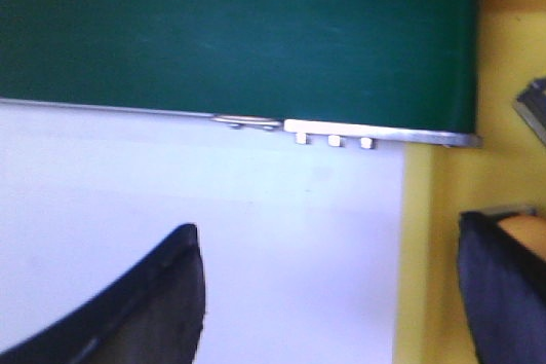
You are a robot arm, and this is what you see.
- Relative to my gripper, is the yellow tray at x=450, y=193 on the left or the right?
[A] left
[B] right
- [B]
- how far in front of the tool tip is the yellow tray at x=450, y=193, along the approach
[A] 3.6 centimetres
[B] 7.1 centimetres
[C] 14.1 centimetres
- [C]
